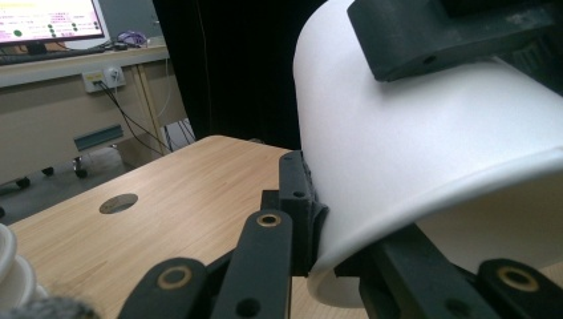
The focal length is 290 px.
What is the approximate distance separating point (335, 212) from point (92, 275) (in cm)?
30.3

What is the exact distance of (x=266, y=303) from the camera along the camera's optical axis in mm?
48

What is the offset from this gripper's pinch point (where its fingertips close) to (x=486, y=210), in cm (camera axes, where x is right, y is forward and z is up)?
(9.3, 3.0, -1.8)

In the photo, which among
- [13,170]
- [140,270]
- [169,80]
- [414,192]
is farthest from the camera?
[169,80]

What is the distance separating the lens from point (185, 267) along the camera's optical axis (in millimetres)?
61

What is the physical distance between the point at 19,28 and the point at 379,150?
1846 mm

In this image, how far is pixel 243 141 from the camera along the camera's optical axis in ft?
1.840

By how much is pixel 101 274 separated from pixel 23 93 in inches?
49.18

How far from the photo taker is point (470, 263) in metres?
0.151

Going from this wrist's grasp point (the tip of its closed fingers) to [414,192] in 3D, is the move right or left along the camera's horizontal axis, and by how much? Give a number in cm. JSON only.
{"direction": "right", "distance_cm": 1.8}

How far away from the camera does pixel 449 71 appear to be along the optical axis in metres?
0.067

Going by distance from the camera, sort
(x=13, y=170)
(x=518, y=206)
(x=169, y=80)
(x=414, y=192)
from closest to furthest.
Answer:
(x=414, y=192) → (x=518, y=206) → (x=13, y=170) → (x=169, y=80)

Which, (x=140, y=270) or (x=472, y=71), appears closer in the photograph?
(x=472, y=71)

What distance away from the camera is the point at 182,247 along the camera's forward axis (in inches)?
12.01

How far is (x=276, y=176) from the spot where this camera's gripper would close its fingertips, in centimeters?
31.3

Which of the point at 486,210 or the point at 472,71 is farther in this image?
the point at 486,210

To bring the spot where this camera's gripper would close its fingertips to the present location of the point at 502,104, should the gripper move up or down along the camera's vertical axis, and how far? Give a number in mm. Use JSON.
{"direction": "up", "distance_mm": 19}

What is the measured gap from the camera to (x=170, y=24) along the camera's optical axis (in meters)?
1.223

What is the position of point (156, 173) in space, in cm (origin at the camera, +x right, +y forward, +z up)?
(-20.7, 47.2, -2.2)

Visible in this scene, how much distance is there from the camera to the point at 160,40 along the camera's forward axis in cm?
160.0

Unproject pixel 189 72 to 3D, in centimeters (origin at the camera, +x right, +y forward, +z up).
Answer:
(-42.9, 133.0, 40.4)

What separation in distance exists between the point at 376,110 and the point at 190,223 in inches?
12.24

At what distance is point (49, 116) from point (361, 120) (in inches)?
59.97

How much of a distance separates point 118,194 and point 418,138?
451 mm

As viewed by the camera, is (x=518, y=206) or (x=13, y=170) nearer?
(x=518, y=206)

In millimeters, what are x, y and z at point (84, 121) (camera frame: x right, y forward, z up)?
(-904, 1309, 174)

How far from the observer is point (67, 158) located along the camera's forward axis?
4.269ft
